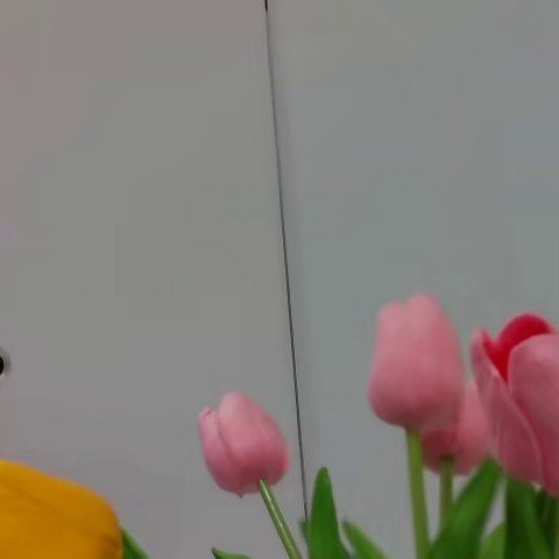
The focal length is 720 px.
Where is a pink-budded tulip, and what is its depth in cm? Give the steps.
Location: (243, 445)
Endpoints: (221, 403), (259, 480)
Size in the image = sqrt((259 - 221)^2 + (480 - 403)^2) = 86 px
Actual size: about 4.0 cm
Depth = focal length * actual size / size in the image = 720 * 4.0 / 86 = 33.5 cm
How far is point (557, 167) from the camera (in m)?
0.629
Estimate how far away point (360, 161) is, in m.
0.795
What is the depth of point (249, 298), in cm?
85.5
